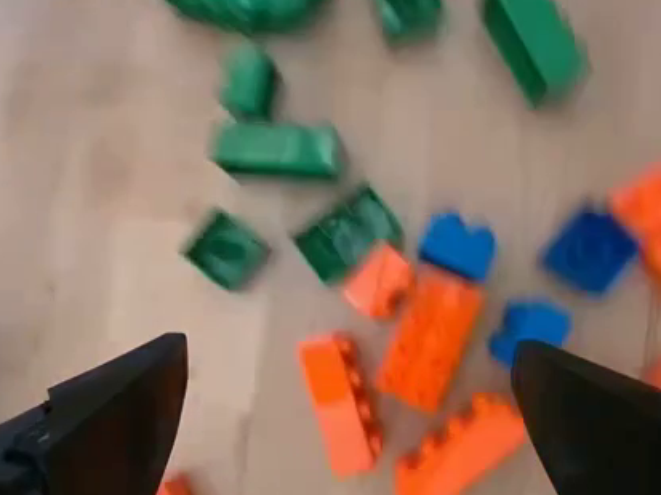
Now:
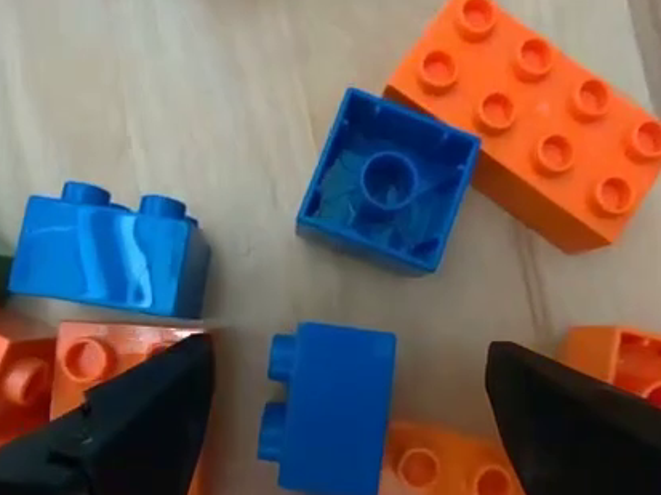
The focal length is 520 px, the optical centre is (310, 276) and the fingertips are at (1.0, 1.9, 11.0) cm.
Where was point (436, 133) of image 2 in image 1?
[622, 236]
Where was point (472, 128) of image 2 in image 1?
[648, 236]
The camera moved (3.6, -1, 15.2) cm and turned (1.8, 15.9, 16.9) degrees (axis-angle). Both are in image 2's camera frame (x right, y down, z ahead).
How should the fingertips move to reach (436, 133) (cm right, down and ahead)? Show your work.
Match in image 1: (622, 236)
Lens distortion: small
With the camera's turn undone = (622, 236) rotated by (-1.8, -15.9, -16.9) degrees = (432, 196)
Parallax in y = 196 − 133 = 63 px
Pixels from centre = 196 − 276 = -80 px
Depth = (focal length × move down − pixels from centre × move ahead) ÷ parallax = (520 × (-1) − (-80) × 15.2) ÷ 63 = (-520 − (-1216)) ÷ 63 = 696 ÷ 63 = 11.0 cm
Right of the camera = (x − centre x) × depth ÷ focal length = (436 − 310) × 11.0 ÷ 520 = 2.7 cm
Down from the camera = (y − centre y) × depth ÷ focal length = (133 − 276) × 11.0 ÷ 520 = -3.0 cm
From the fingertips = (right, down, depth) − fingertips = (2.7, -3.0, 11.0) − (1.0, 1.9, 11.0) = (1.7, -4.9, 0.0) cm
Is that point where the fingertips would close? no
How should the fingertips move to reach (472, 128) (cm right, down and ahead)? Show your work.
Match in image 1: (648, 236)
Lens distortion: small
With the camera's turn undone = (648, 236) rotated by (-1.8, -15.9, -16.9) degrees = (451, 191)
Parallax in y = 191 − 128 = 63 px
Pixels from centre = 191 − 276 = -85 px
Depth = (focal length × move down − pixels from centre × move ahead) ÷ parallax = (520 × (-1) − (-85) × 15.2) ÷ 63 = (-520 − (-1292)) ÷ 63 = 772 ÷ 63 = 12.3 cm
Right of the camera = (x − centre x) × depth ÷ focal length = (472 − 310) × 12.3 ÷ 520 = 3.8 cm
Down from the camera = (y − centre y) × depth ÷ focal length = (128 − 276) × 12.3 ÷ 520 = -3.5 cm
From the fingertips = (right, down, depth) − fingertips = (3.8, -3.5, 12.3) − (1.0, 1.9, 11.0) = (2.8, -5.4, 1.3) cm
Is that point where the fingertips would close? no
